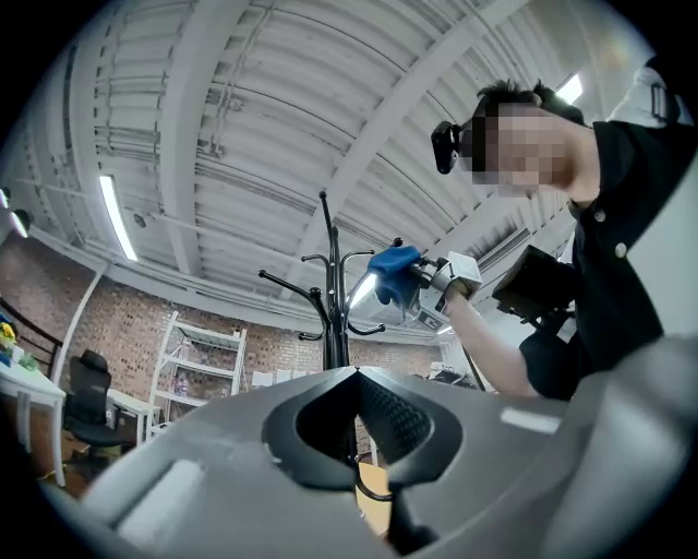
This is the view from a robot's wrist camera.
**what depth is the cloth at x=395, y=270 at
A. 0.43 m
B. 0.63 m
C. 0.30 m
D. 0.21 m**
C

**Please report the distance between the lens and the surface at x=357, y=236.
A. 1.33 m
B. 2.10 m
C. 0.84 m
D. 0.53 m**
B

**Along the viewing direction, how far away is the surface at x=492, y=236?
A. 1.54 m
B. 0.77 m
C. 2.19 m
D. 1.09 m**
C

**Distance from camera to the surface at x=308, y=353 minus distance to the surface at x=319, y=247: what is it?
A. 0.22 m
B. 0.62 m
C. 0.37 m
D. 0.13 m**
B

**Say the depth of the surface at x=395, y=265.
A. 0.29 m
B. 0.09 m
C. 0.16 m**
A

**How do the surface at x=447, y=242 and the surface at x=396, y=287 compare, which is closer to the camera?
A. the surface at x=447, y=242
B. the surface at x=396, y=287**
B

